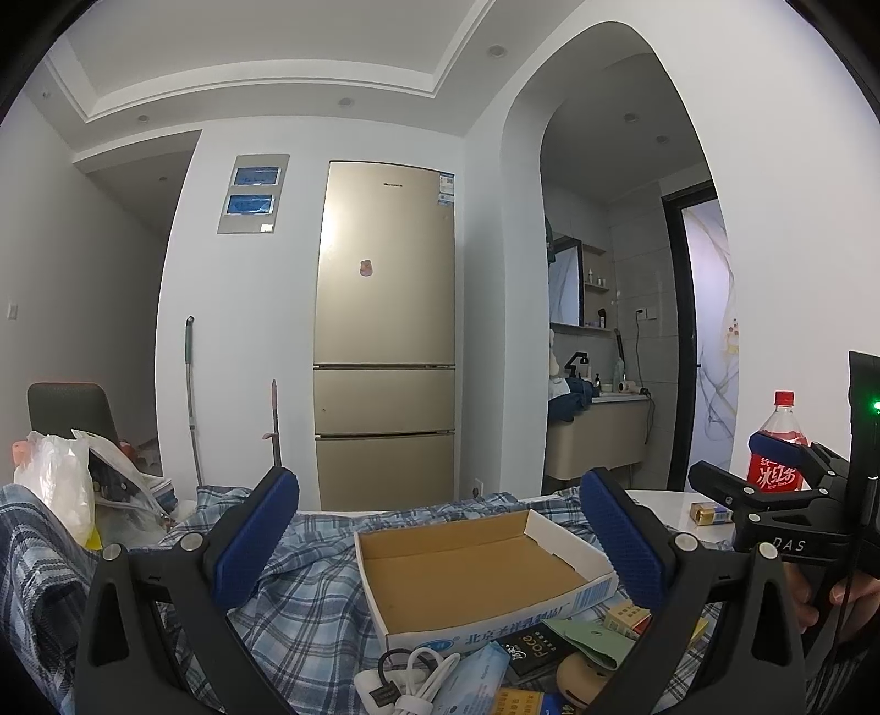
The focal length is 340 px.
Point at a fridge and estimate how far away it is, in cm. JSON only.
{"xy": [386, 264], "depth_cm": 119.6}
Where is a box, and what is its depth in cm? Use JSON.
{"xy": [454, 587], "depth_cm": 31.1}
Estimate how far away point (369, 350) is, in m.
1.187
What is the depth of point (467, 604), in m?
0.280
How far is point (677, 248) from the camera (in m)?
1.699
